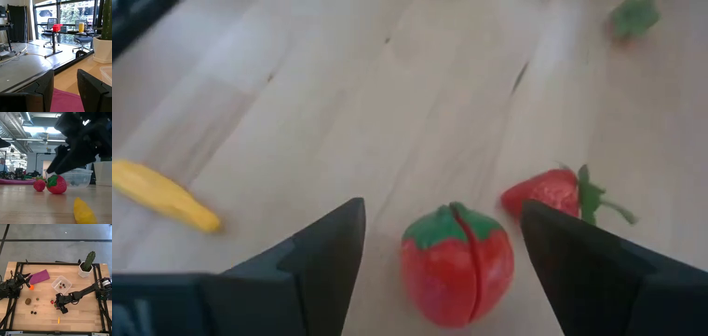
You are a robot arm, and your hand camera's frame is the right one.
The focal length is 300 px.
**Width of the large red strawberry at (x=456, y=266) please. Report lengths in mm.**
45

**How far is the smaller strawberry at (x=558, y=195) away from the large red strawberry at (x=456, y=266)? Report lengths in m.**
0.063

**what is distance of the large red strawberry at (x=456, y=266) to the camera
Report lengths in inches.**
4.2

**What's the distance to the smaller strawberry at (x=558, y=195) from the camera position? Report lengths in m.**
0.138

